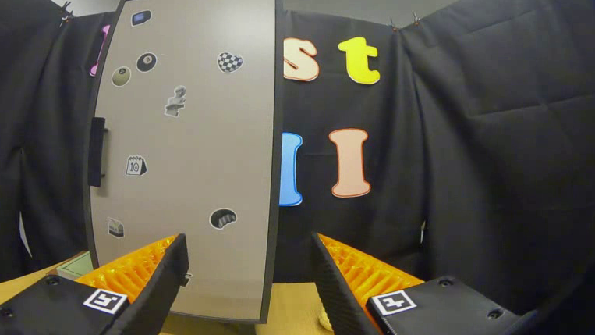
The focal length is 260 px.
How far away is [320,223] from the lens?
3.242 feet

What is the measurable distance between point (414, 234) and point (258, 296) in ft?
2.49

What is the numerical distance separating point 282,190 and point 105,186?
0.65 meters

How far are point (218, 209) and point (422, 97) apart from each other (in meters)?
0.96

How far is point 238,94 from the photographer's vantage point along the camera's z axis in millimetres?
417

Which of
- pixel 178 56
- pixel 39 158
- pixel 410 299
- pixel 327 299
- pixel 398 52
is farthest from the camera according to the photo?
pixel 398 52

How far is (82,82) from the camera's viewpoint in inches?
27.16

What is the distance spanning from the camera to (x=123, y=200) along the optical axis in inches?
15.23

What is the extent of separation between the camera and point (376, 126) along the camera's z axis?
1021 mm

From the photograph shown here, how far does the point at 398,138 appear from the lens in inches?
38.79

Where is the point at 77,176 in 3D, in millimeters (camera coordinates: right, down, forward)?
(-837, 75, 692)

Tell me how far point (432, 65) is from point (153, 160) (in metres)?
1.10

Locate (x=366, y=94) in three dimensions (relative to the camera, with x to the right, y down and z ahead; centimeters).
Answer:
(31.6, -35.1, 102.7)

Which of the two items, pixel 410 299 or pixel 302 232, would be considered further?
pixel 302 232

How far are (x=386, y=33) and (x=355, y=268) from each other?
1331 mm

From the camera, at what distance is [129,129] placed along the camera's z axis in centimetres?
37.7

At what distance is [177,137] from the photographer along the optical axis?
395mm

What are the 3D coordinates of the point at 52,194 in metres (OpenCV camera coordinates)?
(-0.957, 0.178, 0.636)

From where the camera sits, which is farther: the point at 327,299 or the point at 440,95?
the point at 440,95

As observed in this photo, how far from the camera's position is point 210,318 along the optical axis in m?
0.43

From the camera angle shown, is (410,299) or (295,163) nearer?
(410,299)

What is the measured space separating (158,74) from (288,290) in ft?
2.45

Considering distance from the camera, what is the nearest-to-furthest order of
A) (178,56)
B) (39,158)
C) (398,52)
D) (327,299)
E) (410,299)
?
(410,299), (327,299), (178,56), (39,158), (398,52)
